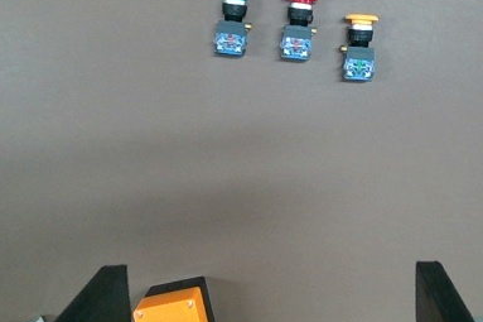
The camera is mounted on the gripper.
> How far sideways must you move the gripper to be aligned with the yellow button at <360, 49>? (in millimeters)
80 millimeters to the right to line up with the yellow button at <360, 49>.
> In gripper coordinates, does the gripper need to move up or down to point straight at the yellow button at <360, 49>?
In the tool frame, pointing straight at the yellow button at <360, 49> requires the gripper to move up.
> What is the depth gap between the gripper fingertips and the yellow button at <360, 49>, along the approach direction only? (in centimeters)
Something like 41.8 centimeters.
